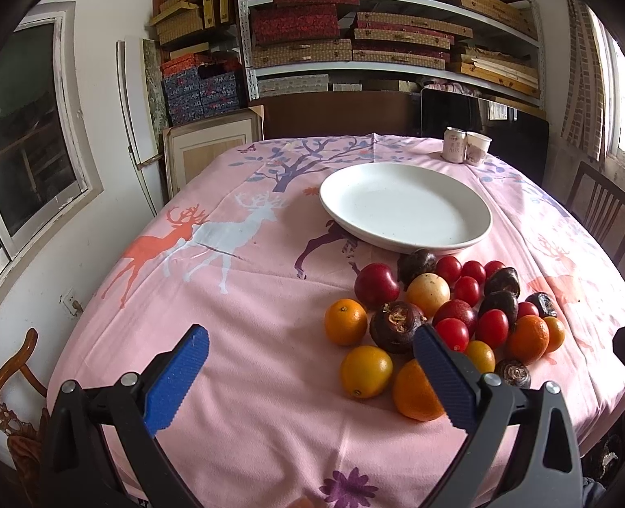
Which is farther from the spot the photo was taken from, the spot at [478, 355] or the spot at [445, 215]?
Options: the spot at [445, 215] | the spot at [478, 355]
the spot at [445, 215]
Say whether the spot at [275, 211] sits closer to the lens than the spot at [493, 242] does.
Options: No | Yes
No
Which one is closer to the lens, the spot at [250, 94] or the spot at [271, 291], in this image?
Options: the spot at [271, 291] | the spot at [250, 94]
the spot at [271, 291]
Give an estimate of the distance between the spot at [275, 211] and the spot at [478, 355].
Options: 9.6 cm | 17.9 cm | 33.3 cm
33.3 cm
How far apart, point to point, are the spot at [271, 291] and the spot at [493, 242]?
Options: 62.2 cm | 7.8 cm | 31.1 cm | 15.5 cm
31.1 cm
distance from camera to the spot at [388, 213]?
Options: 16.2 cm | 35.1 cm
35.1 cm
